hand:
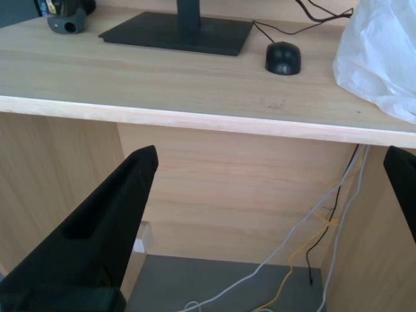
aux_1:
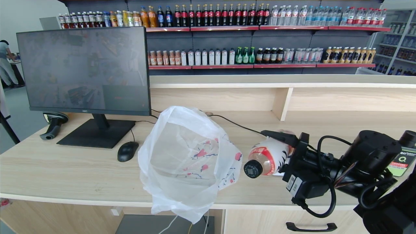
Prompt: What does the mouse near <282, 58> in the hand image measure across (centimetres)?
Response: 4.8 cm

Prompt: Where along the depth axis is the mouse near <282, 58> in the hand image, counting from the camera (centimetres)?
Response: 39.3 cm

